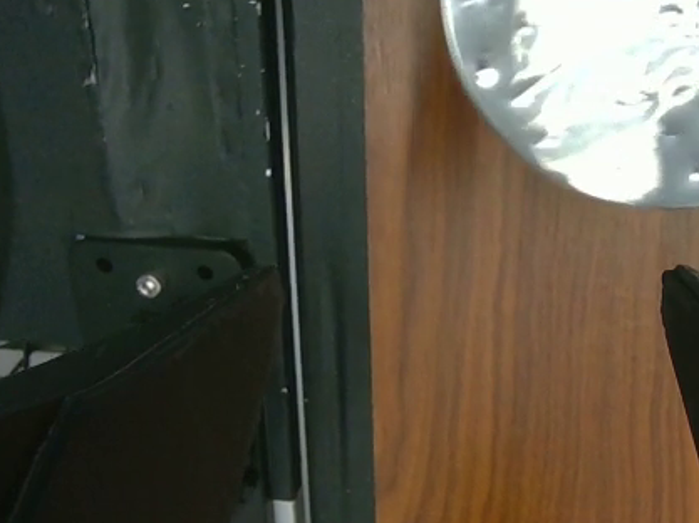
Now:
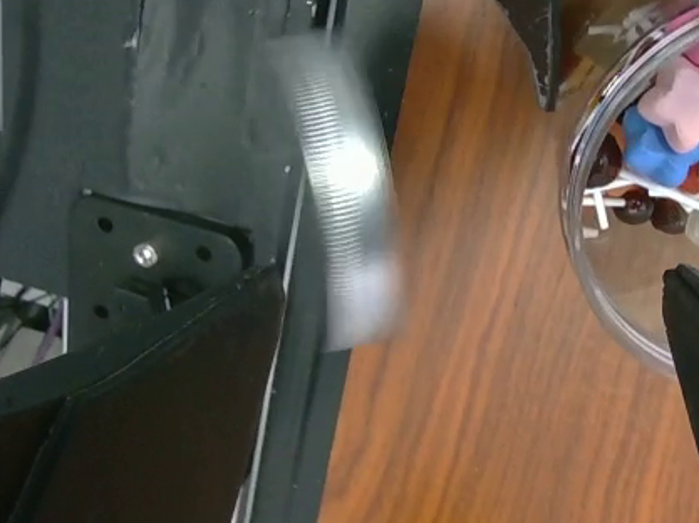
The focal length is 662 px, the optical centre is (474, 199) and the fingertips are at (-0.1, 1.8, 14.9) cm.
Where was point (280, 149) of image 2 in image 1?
[257, 154]
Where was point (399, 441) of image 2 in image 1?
[437, 419]
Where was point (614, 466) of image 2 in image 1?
[653, 400]
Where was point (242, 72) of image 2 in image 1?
[204, 86]
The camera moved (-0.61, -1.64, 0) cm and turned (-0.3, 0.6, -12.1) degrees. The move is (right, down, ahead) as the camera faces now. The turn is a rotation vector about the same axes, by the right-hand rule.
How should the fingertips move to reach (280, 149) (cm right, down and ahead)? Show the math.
Match in image 1: (257, 154)
Lens distortion: small
With the camera's turn undone = (257, 154) rotated by (0.3, -0.6, 12.1) degrees = (264, 105)
Parallax in y = 105 - 149 = -44 px
Pixels from centre = 105 - 199 = -94 px
Depth = (focal length * move down - pixels from centre * move ahead) / parallax = (662 * (-1.64) - (-94) * 0) / (-44) = (-1085.68 - 0) / (-44) = -1085.68 / (-44) = 24.7 cm
Right of the camera = (x - centre x) * depth / focal length = (280 - 474) * 24.7 / 662 = -7.2 cm
Down from the camera = (y - centre y) * depth / focal length = (149 - 199) * 24.7 / 662 = -1.9 cm
Offset = (right, down, depth) - fingertips = (-7.2, -1.9, 24.7) - (-0.1, 1.8, 14.9) = (-7.1, -3.7, 9.8) cm
If I closed now, would that point be between the fingertips? no
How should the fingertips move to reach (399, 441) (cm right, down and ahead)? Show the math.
Match in image 1: (437, 419)
Lens distortion: small
With the camera's turn undone = (437, 419) rotated by (0.3, -0.6, 12.1) degrees = (385, 402)
Parallax in y = 402 - 441 = -39 px
Pixels from centre = 402 - 199 = 203 px
Depth = (focal length * move down - pixels from centre * move ahead) / parallax = (662 * (-1.64) - 203 * 0) / (-39) = (-1085.68 - 0) / (-39) = -1085.68 / (-39) = 27.8 cm
Right of the camera = (x - centre x) * depth / focal length = (399 - 474) * 27.8 / 662 = -3.1 cm
Down from the camera = (y - centre y) * depth / focal length = (441 - 199) * 27.8 / 662 = 10.2 cm
Offset = (right, down, depth) - fingertips = (-3.1, 10.2, 27.8) - (-0.1, 1.8, 14.9) = (-3.0, 8.4, 12.9) cm
If I closed now, would that point be between the fingertips? no
